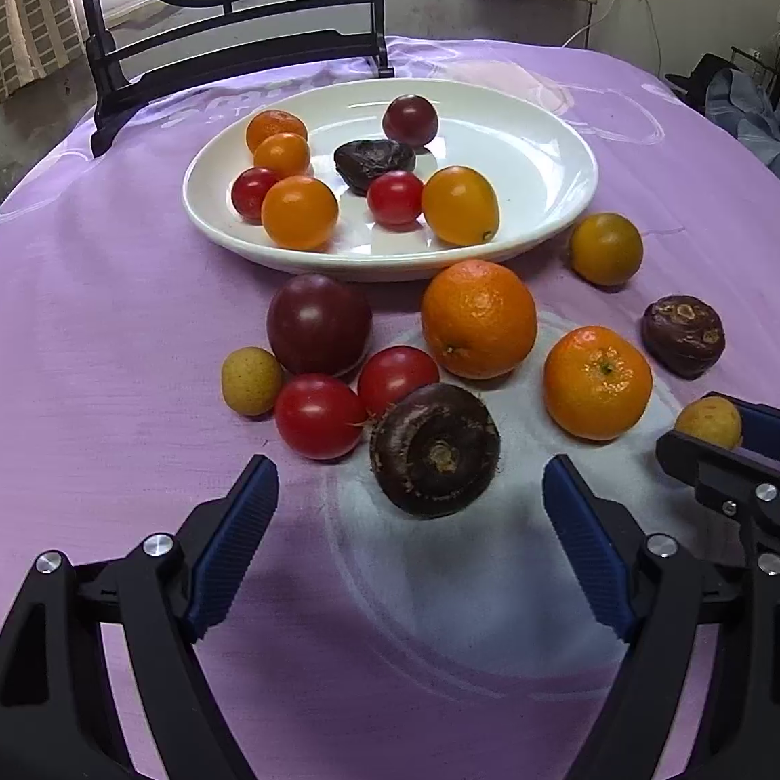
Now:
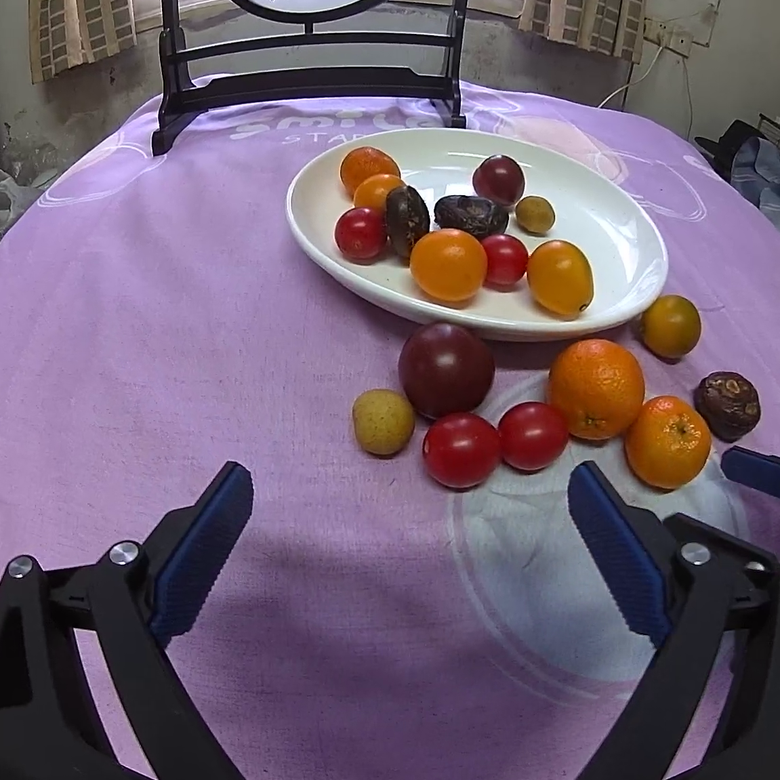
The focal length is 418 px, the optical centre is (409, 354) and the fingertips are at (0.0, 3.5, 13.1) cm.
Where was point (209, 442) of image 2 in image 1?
[113, 418]
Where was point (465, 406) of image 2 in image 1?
[335, 359]
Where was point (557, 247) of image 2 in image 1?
[452, 174]
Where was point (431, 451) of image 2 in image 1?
[282, 411]
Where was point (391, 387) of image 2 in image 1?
[263, 345]
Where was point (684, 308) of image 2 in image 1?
[619, 225]
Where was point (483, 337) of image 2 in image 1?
[359, 280]
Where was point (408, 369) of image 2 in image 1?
[273, 326]
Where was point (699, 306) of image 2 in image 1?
[647, 227]
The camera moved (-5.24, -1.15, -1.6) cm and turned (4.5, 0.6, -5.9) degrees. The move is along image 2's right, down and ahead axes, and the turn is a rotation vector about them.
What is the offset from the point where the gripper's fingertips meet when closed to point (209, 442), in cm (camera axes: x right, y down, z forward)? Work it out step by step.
In image 1: (113, 418)
Lens distortion: too large to triangulate
Depth ≈ 16.3 cm
Right of the camera ≈ -8.6 cm
Down from the camera ≈ 3.8 cm
From the fingertips = (right, down, depth) - fingertips = (-8.6, 3.8, 16.3) - (0.0, 3.5, 13.1) = (-8.6, 0.3, 3.2) cm
Is that point where the fingertips would close? no
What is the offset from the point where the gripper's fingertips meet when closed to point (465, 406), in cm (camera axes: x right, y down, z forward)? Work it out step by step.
In image 1: (335, 359)
Lens distortion: small
Corrected for the turn = (335, 359) rotated by (-4.5, -0.6, 5.9) degrees = (328, 384)
Parallax in x = 328 - 465 = -137 px
Pixels from centre = 328 - 409 = -81 px
Depth = (focal length · move right - pixels from centre · move ahead) / parallax = (418 · (-5.24) - (-81) · (-1.6)) / (-137) = (-2190.32 - 129.6) / (-137) = -2319.92 / (-137) = 16.9 cm
Right of the camera = (x - centre x) · depth / focal length = (465 - 409) · 16.9 / 418 = 2.3 cm
Down from the camera = (y - centre y) · depth / focal length = (406 - 354) · 16.9 / 418 = 2.1 cm
From the fingertips = (right, down, depth) - fingertips = (2.3, 2.1, 16.9) - (0.0, 3.5, 13.1) = (2.3, -1.4, 3.8) cm
Is that point where the fingertips would close? no
